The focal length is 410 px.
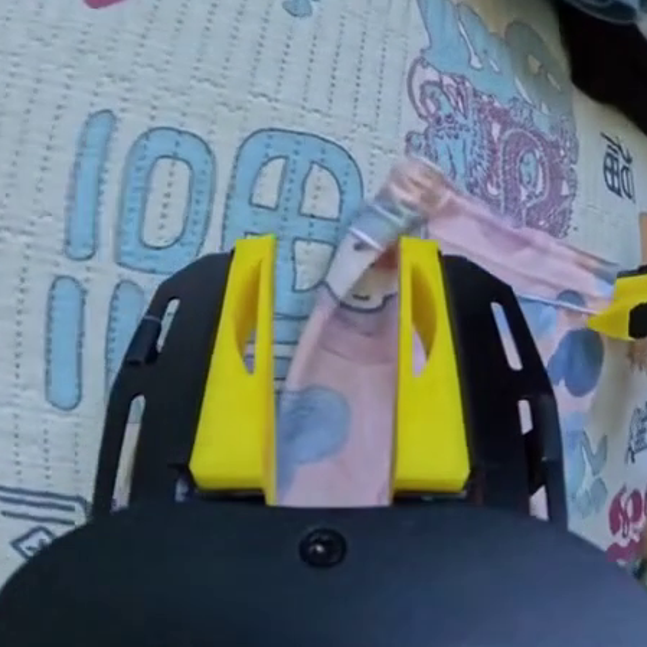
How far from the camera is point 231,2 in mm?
111

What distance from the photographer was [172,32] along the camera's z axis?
10.5 centimetres

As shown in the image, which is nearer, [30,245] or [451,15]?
[30,245]

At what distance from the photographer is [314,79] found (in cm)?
12.9

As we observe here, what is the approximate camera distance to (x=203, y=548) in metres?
0.053

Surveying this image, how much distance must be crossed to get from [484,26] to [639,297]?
0.180 m

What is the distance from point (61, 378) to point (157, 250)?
0.167 feet

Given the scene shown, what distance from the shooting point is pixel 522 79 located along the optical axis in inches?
6.89

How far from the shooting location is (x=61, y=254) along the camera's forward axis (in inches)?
4.17

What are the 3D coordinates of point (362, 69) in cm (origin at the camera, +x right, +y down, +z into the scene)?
(1.5, -9.7, 13.6)

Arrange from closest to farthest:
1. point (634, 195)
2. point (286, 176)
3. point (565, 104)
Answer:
1. point (286, 176)
2. point (565, 104)
3. point (634, 195)

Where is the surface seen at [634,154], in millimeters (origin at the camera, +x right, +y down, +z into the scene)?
(248, -119, 243)

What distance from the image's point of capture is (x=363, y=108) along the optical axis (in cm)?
13.9

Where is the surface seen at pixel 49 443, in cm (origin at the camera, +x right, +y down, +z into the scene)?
(-8.7, 4.2, 11.3)

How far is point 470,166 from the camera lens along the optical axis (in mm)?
165

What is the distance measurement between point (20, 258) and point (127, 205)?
0.037 metres

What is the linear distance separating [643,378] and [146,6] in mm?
419

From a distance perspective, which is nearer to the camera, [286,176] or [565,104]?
[286,176]

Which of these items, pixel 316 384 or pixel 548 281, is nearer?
pixel 316 384

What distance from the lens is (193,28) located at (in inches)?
4.25

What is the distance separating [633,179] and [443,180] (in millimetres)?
214

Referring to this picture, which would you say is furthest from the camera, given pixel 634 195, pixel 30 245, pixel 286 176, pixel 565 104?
pixel 634 195

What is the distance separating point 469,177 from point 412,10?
3.22 inches
